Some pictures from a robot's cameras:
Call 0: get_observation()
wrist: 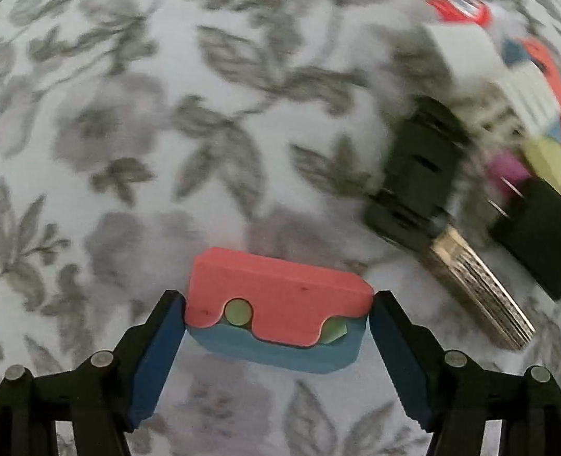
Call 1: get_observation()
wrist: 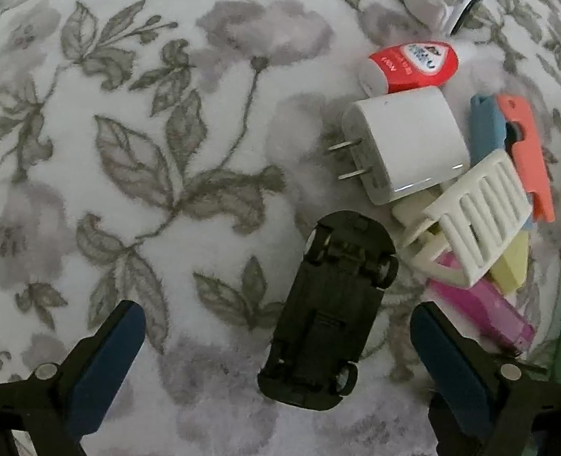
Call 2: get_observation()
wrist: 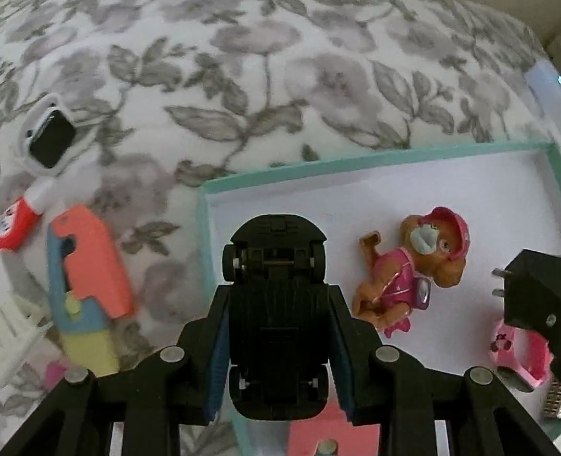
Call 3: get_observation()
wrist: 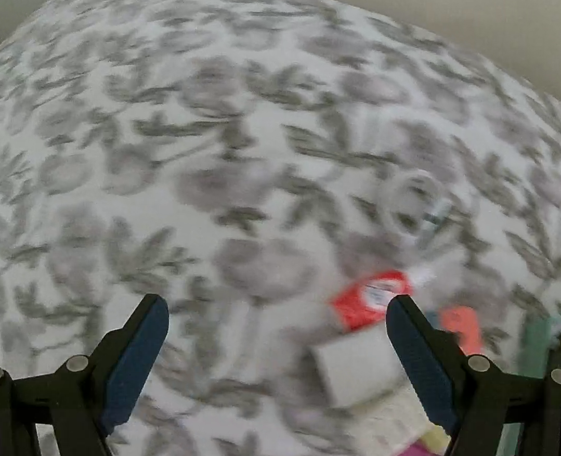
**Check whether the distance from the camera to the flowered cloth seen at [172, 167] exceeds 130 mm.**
yep

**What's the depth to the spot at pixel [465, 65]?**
290 mm

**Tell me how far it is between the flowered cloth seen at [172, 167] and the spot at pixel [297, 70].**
151 mm

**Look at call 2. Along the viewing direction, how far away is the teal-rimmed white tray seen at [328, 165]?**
169 mm

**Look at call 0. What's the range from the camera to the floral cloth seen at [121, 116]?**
142 mm

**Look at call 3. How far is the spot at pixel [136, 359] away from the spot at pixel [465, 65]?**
400 mm

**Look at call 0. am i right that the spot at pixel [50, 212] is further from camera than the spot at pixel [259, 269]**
yep

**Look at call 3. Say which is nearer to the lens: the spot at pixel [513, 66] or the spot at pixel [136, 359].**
the spot at pixel [136, 359]

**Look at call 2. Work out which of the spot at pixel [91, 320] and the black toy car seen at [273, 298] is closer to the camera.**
the black toy car seen at [273, 298]

